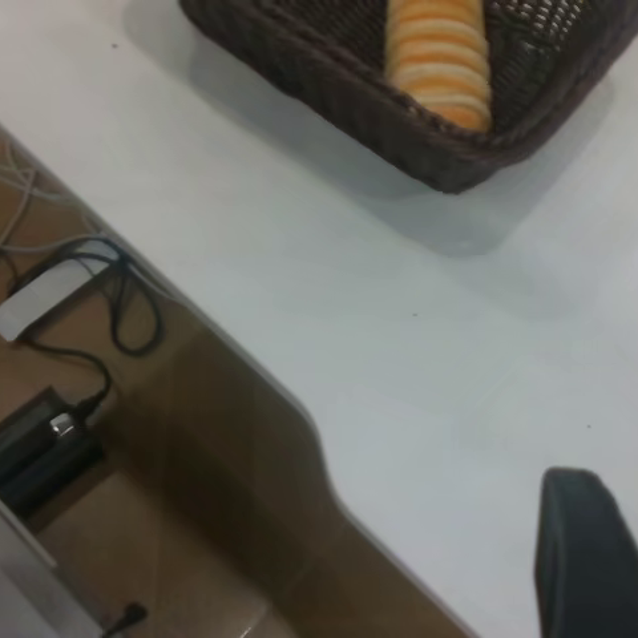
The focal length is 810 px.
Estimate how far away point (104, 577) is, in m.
1.166
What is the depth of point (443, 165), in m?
0.443
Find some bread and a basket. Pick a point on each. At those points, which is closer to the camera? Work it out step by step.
Bread: at (439, 63), depth: about 47.1 cm
Basket: at (318, 49), depth: about 42.1 cm
Compare the depths: 42.1 < 47.1
Closer: basket
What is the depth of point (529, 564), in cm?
41.5
